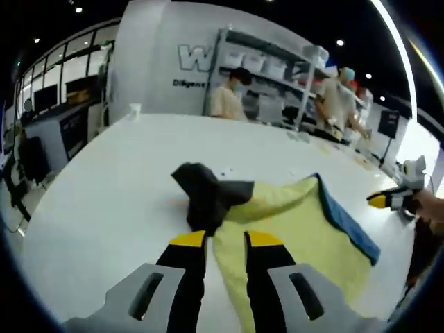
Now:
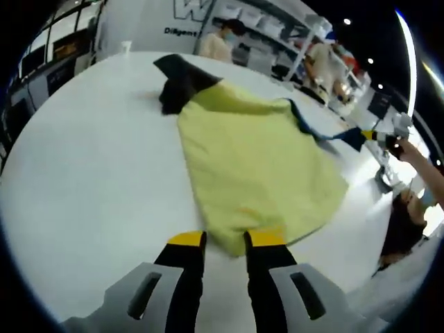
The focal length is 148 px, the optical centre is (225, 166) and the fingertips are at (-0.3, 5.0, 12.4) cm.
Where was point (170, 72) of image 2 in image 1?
[193, 189]
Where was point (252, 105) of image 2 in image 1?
[285, 203]
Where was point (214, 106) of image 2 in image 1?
[249, 218]
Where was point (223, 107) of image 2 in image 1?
[258, 215]
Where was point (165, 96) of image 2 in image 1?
[192, 221]
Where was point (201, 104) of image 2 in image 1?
[234, 220]
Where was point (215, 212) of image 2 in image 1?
out of view
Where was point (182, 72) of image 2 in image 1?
[208, 192]
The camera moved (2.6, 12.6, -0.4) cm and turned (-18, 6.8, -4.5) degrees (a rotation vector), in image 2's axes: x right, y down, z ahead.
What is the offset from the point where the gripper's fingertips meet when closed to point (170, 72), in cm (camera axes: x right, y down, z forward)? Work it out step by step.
In image 1: (193, 189)
Lens distortion: too large to triangulate
Depth by eye: about 20.0 cm
Right of the camera: about -9.3 cm
Down from the camera: about -15.9 cm
Offset = (right, down, depth) - fingertips = (-9.3, -15.9, 20.0) - (-0.3, 5.0, 12.4) = (-9.0, -20.9, 7.6) cm
Is that point where the fingertips would close? no
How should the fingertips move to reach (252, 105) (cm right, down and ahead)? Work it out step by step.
In image 1: (285, 203)
Lens distortion: too large to triangulate
Depth by eye: about 30.0 cm
Right of the camera: about 5.8 cm
Down from the camera: about -13.3 cm
Offset = (right, down, depth) - fingertips = (5.8, -13.3, 30.0) - (-0.3, 5.0, 12.4) = (6.1, -18.3, 17.6) cm
Is that point where the fingertips would close? no
